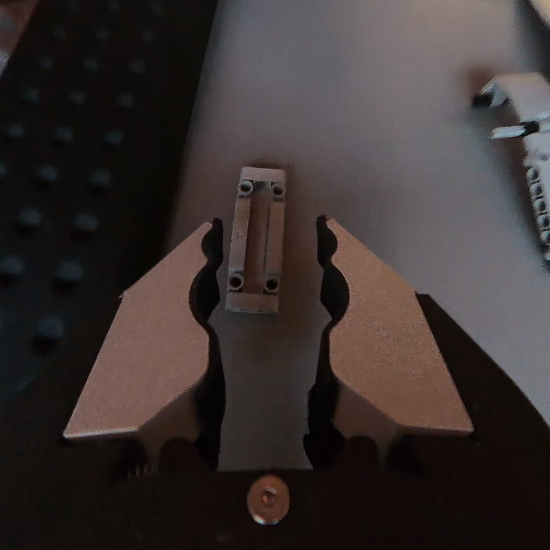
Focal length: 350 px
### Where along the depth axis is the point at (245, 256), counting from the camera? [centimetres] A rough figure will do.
17

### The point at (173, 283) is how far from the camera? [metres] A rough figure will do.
0.10

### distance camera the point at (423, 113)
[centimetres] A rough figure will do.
20

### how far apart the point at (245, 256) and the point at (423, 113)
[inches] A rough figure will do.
5

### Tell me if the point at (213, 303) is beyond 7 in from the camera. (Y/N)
N

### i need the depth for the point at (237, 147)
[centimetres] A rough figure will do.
19

